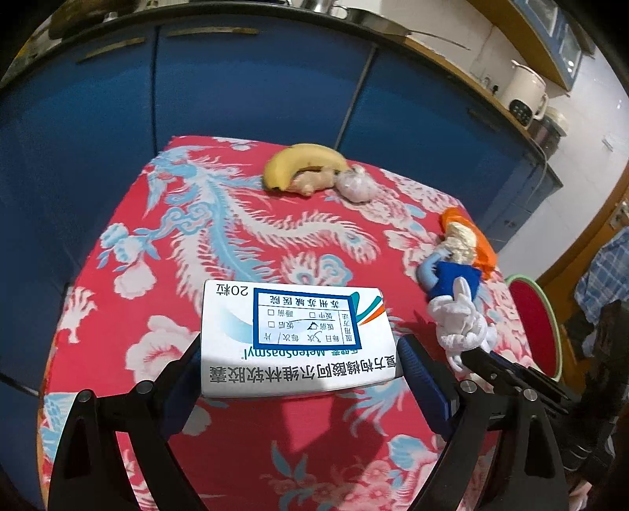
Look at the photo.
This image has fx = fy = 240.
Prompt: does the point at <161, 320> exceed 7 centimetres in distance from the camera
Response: yes

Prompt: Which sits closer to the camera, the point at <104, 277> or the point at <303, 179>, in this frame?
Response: the point at <104, 277>

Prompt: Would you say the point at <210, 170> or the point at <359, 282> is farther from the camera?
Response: the point at <210, 170>

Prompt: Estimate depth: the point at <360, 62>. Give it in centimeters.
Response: 32.0 centimetres

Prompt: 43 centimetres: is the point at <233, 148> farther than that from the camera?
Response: no

